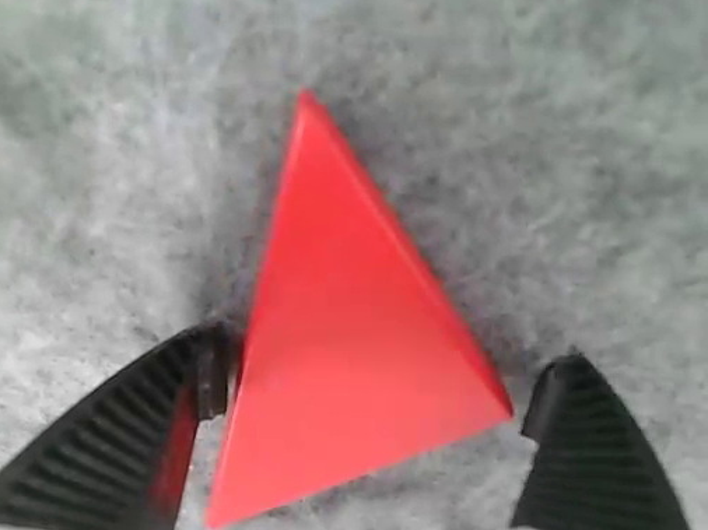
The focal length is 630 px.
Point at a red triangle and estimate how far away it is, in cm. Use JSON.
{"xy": [367, 375], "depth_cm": 10.8}
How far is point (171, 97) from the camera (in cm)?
9.1
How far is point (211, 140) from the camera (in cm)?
9.5
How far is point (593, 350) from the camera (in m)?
0.110
